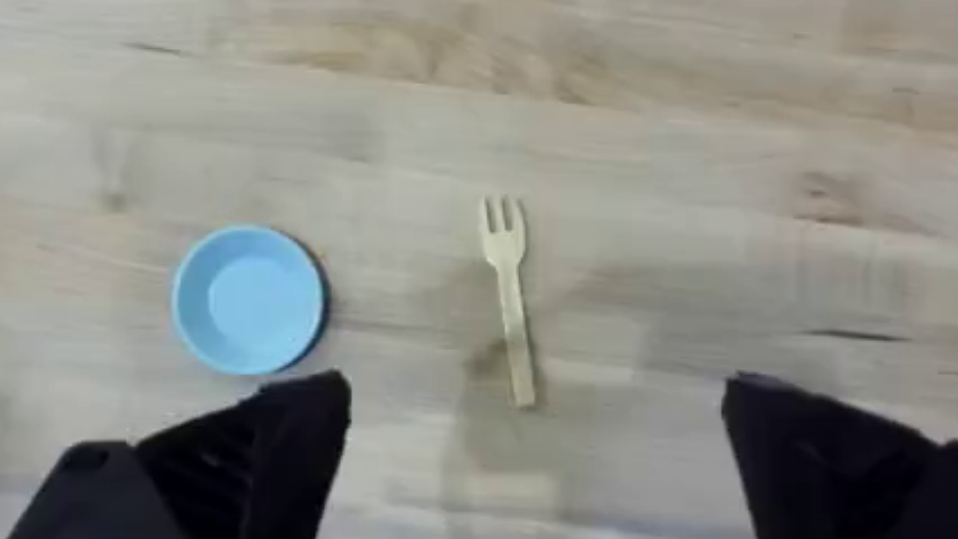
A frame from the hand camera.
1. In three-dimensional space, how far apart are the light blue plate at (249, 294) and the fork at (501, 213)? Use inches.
About 5.5 in.
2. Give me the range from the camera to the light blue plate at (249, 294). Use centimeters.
About 43.7 cm.
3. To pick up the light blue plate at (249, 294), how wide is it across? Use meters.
About 0.080 m.
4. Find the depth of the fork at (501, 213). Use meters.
About 0.440 m.
